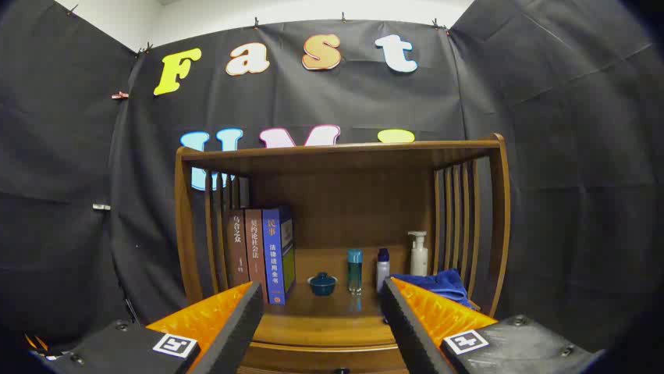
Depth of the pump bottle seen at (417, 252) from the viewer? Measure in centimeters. 60.7 centimeters
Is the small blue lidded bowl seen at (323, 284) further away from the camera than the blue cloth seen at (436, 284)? yes
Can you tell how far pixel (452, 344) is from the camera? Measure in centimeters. 6.4 centimeters
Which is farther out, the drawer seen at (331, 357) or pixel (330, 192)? pixel (330, 192)
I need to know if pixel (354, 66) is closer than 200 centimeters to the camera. yes
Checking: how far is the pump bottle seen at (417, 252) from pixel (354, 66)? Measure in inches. 37.9 inches
